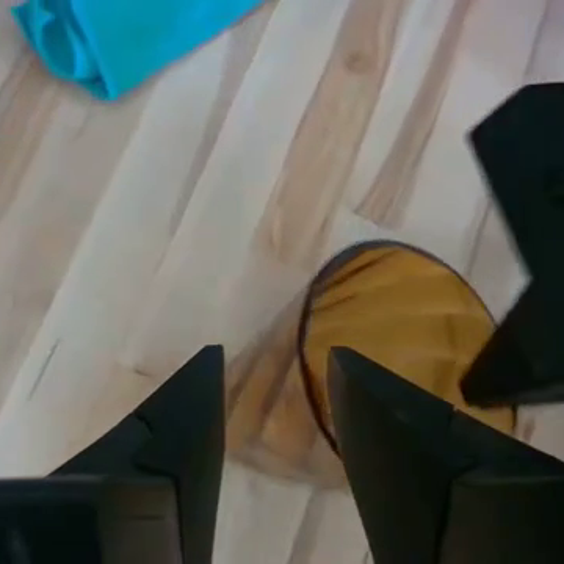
Give the horizontal offset in the image from the fingertips to the teal cloth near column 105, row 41. Answer: Left by 0.089 metres.
Along the viewing direction, how far away is the teal cloth? Answer: 0.290 metres.
For the hand to aim right at the teal cloth, up or down according to its camera? Answer: Up.
